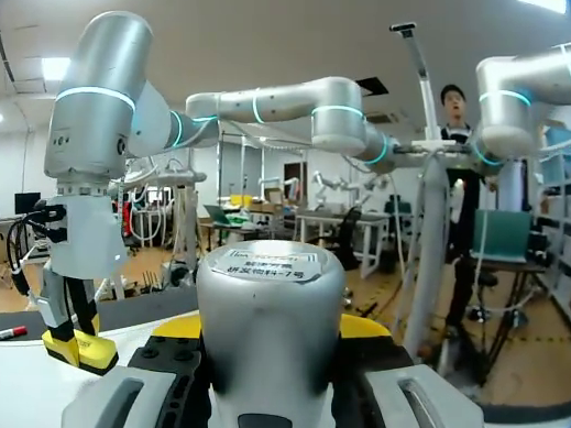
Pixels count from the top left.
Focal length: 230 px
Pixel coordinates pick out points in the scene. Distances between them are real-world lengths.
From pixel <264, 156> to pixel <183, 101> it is 2.46 m.
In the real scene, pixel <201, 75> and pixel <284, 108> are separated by 2.83 m, point to point.
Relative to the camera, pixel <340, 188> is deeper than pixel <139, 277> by 1.45 m.
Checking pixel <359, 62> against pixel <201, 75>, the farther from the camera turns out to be pixel <201, 75>.
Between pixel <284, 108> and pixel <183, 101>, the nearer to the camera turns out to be pixel <284, 108>.
